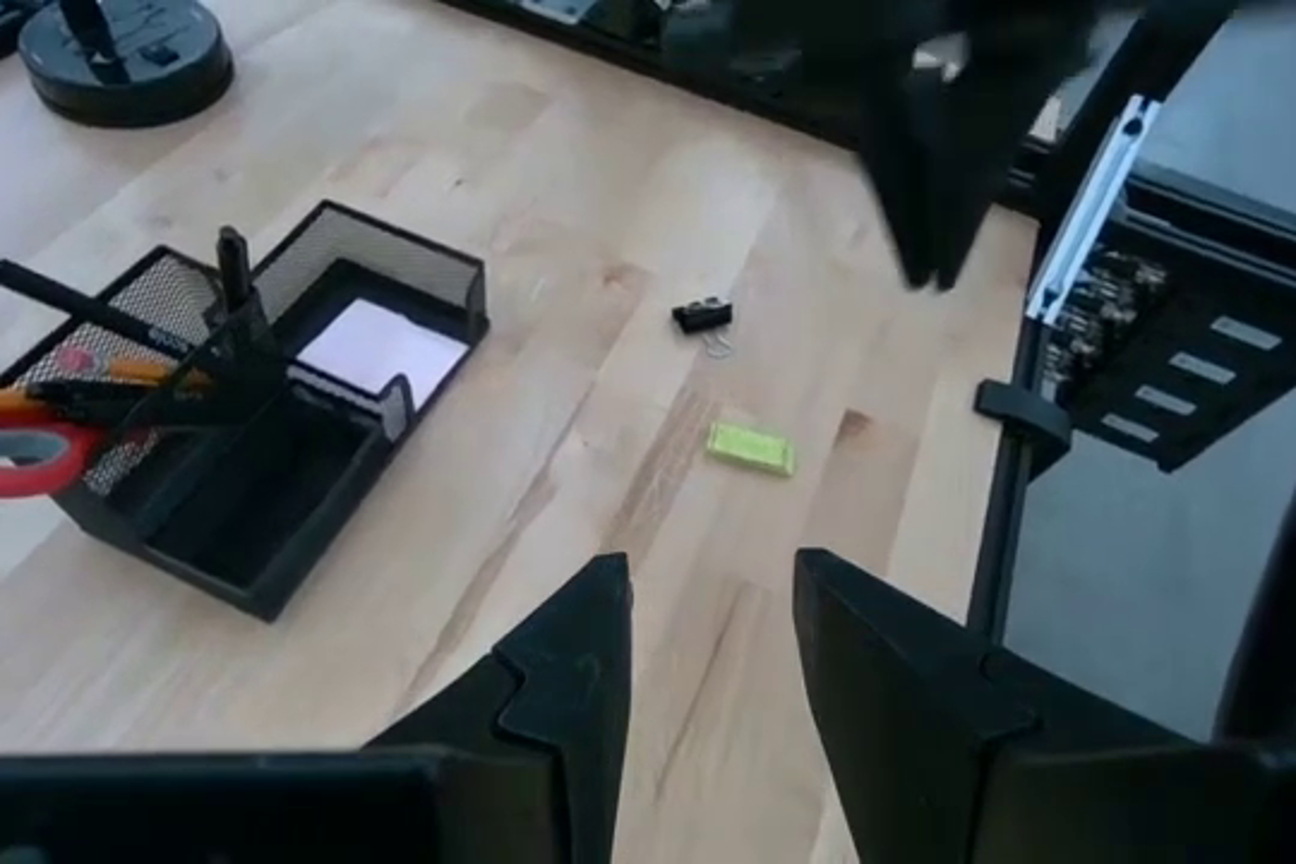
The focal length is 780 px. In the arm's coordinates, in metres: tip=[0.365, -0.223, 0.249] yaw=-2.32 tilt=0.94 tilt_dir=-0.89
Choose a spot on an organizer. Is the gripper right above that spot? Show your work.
Organizer: at (222, 502)
Going straight down, the gripper lands at: (551, 818)
Error right in the image ≈ -0.166 m
Error up in the image ≈ 0.135 m
Image right, in the arm's axes = (cos(yaw), sin(yaw)) = (cos(-2.32), sin(-2.32)) = (-0.681, -0.732)
Image up, in the arm's axes = (-sin(yaw), cos(yaw)) = (0.732, -0.681)
Move = error right × image right + error up × image up = -0.166 × (-0.681, -0.732) + 0.135 × (0.732, -0.681) = (0.212, 0.030) m
Goal = tip + move = (0.365, -0.223) + (0.212, 0.030) = (0.577, -0.193) m
Distance to move = √(0.212² + 0.030²) = 0.214 m
Lined up (within 0.02 m)? 0.214 ≥ 0.02, so no
